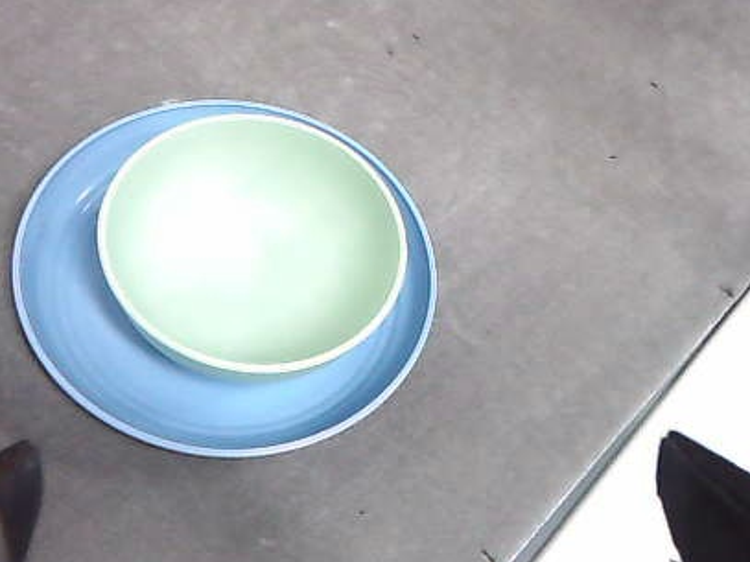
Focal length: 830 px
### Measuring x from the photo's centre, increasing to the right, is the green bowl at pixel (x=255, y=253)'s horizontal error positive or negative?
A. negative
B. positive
A

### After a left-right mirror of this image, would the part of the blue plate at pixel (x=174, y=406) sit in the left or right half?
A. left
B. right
B

